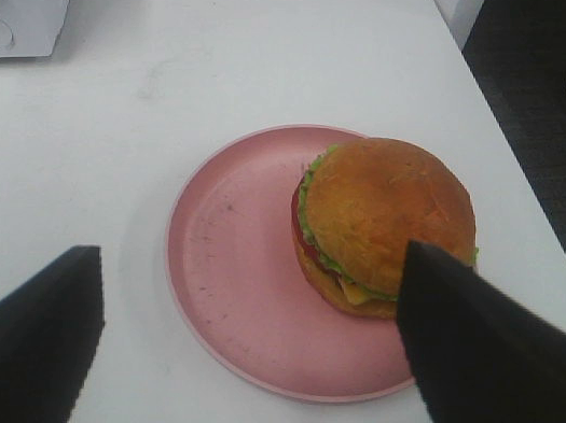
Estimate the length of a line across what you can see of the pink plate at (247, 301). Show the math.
Physical span ≈ 19.1 cm
Opposite edges: (245, 138), (307, 399)
Span in pixels = √((307 − 245)² + (399 − 138)²) = 268 px
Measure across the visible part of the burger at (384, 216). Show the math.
Physical span ≈ 11.2 cm
Opposite edges: (303, 272), (450, 172)
Span in pixels = √((450 − 303)² + (272 − 172)²) = 178 px
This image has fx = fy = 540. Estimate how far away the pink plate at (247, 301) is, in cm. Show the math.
Depth = focal length × physical span ÷ span in pixels = 540 × 19.1 ÷ 268 = 38.5 cm
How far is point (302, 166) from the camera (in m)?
0.436
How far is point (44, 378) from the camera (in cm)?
8.9
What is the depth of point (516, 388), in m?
0.074
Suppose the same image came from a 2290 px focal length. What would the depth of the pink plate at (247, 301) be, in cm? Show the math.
Depth = focal length × physical span ÷ span in pixels = 2290 × 19.1 ÷ 268 = 163.2 cm
